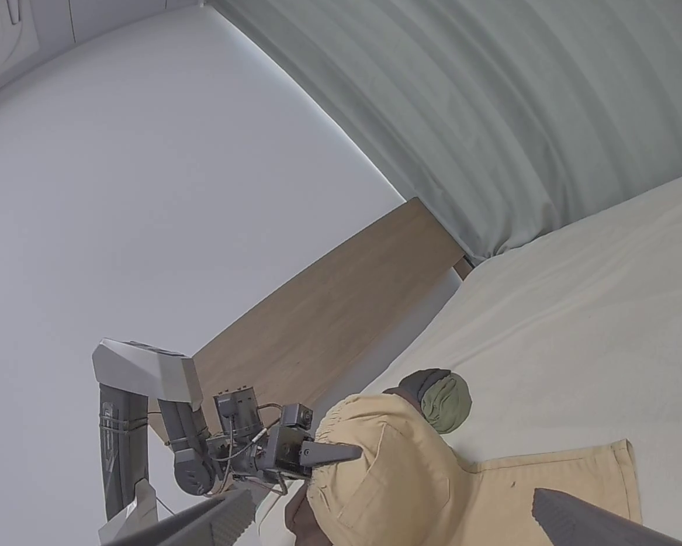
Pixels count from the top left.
Weighing the surface at column 232, row 314 against the surface at column 401, row 144 for camera distance, the nearer is the surface at column 232, row 314.
From where the picture was taken, the surface at column 273, row 316 is about one hundred nine centimetres away.
The estimated depth of the surface at column 273, row 158 from the camera is one hundred forty-two centimetres.
Relative to the camera, the surface at column 292, row 116 sits at a depth of one hundred fifty-five centimetres.
